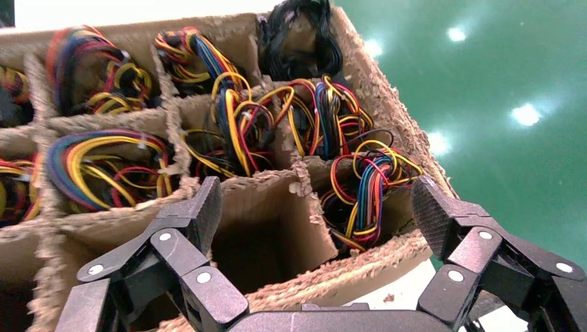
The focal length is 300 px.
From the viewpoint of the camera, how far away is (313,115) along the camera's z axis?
0.950ft

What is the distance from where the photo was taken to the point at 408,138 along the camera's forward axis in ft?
0.88

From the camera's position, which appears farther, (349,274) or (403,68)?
(403,68)

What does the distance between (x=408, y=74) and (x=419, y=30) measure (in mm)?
383

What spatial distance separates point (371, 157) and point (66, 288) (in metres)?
0.24

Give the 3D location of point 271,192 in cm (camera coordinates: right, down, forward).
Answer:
(-2.1, 2.0, 26.1)

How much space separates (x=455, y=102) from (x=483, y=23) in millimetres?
757

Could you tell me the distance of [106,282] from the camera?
0.08m

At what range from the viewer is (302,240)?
0.888 feet

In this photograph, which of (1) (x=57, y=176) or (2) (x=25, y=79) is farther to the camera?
(2) (x=25, y=79)

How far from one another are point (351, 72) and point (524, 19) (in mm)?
2417

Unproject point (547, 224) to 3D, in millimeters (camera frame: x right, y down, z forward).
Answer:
(1144, 251, 1358)

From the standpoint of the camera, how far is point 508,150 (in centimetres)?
150.8

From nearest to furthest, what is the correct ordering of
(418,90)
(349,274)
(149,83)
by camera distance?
(349,274)
(149,83)
(418,90)

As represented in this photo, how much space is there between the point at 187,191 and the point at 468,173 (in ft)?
4.85

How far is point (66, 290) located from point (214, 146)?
6.18 inches

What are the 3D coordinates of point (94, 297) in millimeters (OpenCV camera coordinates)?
(-52, 33, 77)

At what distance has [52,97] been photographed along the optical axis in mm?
245

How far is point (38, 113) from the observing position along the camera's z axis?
23.2cm

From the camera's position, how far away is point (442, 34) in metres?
1.82

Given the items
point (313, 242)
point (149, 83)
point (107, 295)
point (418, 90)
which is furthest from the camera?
point (418, 90)

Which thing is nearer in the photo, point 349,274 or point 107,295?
point 107,295

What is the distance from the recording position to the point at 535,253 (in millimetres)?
92
